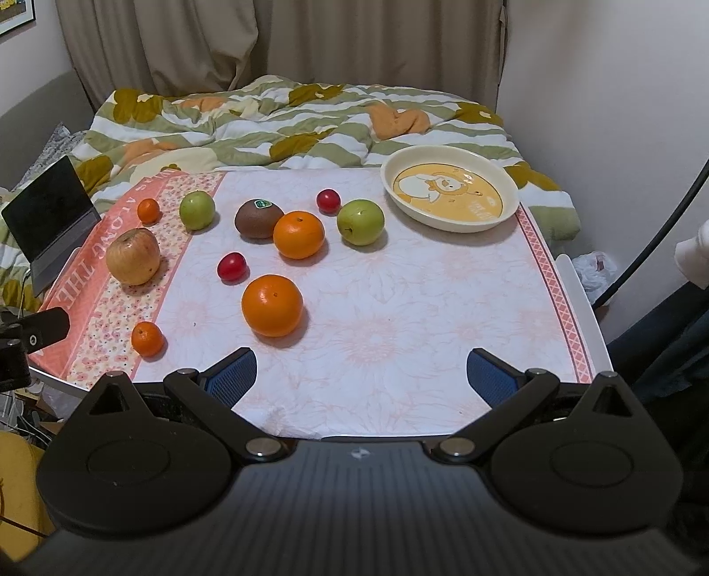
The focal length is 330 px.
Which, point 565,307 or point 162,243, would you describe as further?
point 162,243

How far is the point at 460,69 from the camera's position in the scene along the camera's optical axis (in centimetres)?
132.6

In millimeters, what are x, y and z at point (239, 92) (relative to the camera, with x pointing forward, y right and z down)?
(1189, -509, -763)

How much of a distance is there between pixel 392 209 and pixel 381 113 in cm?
68.8

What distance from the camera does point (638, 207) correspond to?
58.4 cm

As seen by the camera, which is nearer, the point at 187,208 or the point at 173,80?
the point at 187,208

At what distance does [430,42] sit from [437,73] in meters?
0.18

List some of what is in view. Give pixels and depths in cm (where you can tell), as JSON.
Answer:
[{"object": "empty cream bowl", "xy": [450, 188], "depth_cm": 46.6}, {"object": "black cable", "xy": [665, 229]}]

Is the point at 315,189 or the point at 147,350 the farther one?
the point at 315,189

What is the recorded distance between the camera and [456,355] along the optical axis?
297mm

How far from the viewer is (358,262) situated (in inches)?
14.74

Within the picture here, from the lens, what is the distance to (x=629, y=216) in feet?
2.04

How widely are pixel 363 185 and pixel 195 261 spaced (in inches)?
10.04

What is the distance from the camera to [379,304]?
1.104 ft

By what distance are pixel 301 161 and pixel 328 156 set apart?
0.07 meters

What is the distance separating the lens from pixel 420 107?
105.7 cm

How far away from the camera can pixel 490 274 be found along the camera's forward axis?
1.194ft

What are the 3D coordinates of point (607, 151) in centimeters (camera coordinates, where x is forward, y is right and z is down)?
(67.0, 67.2, -33.1)
